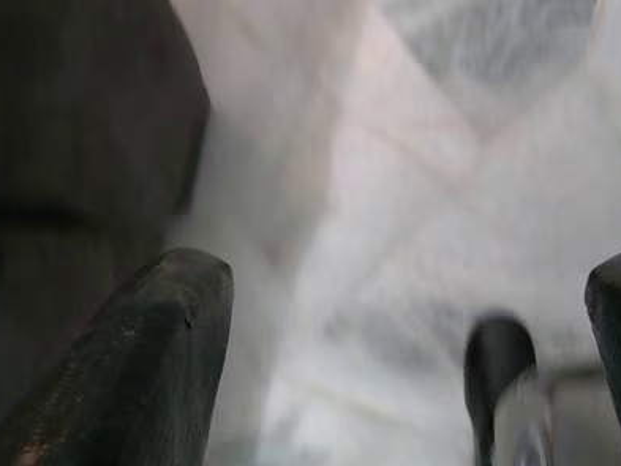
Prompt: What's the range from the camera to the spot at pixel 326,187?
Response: 66.8 cm.

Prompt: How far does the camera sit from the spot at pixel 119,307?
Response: 7.9 cm.

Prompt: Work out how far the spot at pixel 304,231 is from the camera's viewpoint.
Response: 67.0 cm.

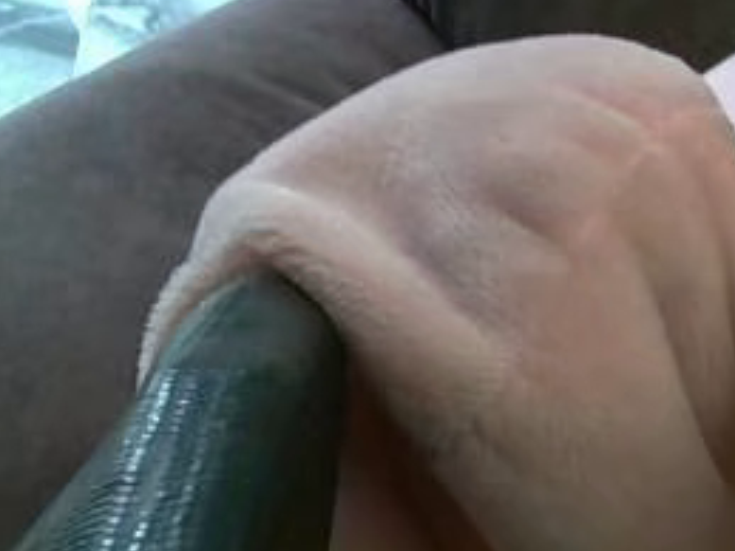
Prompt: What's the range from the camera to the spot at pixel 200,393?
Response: 7.4 cm.

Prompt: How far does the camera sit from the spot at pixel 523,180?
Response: 9.4 cm.

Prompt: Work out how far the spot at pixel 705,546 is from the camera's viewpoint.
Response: 9.1 cm.

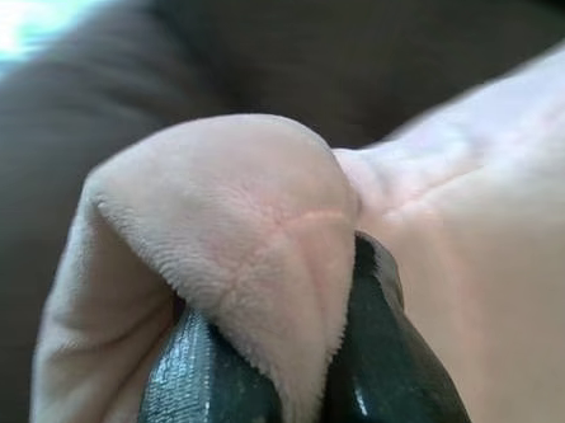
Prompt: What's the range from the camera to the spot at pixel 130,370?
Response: 9.4 cm.

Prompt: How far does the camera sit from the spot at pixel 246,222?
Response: 6.0 cm.

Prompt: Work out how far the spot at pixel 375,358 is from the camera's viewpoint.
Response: 5.7 cm.

